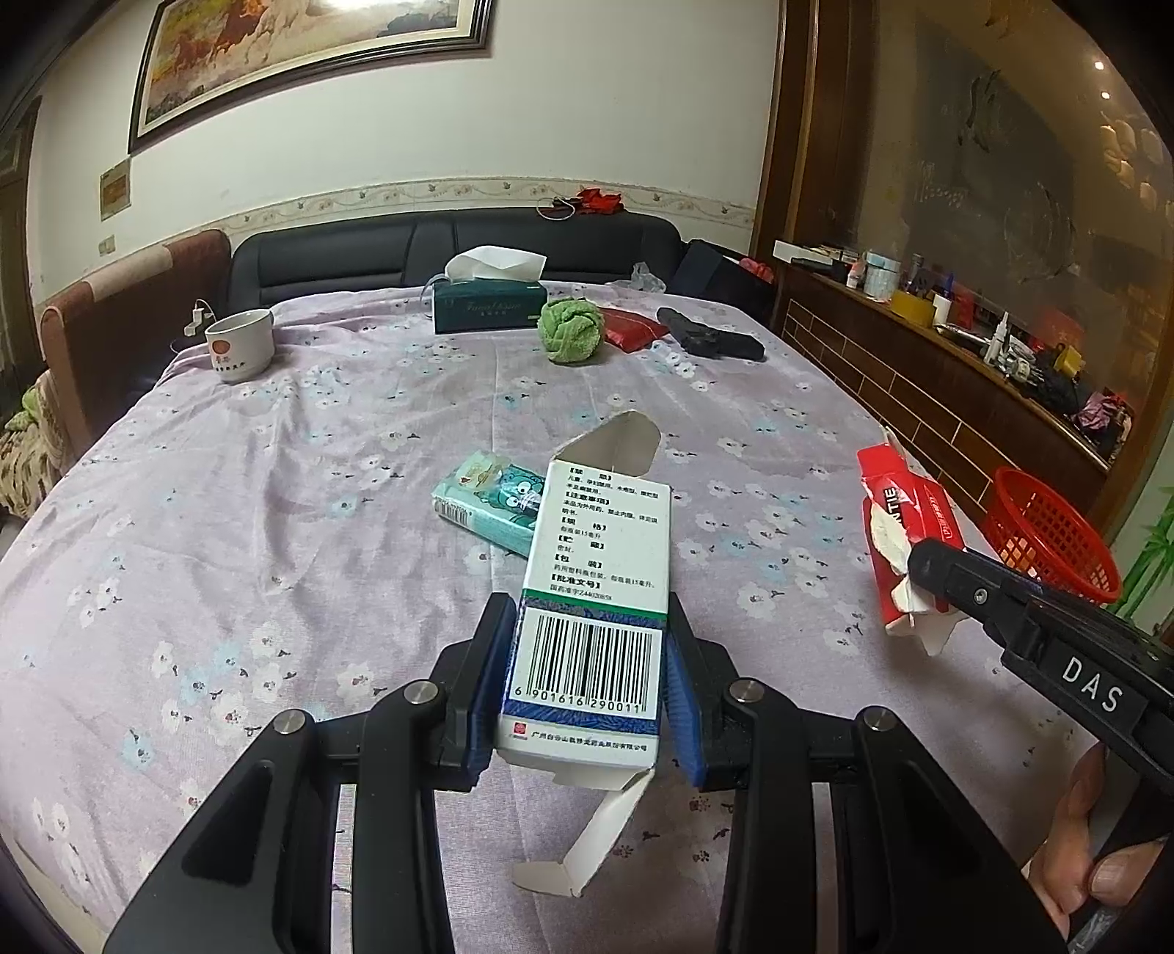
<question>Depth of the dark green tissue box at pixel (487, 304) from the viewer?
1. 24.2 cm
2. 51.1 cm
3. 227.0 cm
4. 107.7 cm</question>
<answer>2</answer>
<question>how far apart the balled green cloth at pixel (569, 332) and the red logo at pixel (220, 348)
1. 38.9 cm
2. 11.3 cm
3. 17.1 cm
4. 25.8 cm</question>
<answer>1</answer>
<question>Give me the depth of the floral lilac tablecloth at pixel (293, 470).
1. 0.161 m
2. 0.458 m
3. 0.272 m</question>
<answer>3</answer>
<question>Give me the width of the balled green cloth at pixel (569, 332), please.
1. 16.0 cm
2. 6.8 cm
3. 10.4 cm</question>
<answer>2</answer>
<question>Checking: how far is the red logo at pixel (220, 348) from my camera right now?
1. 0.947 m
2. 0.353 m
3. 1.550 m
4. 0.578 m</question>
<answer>2</answer>
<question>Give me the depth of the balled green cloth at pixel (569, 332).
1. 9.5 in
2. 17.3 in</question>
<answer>2</answer>
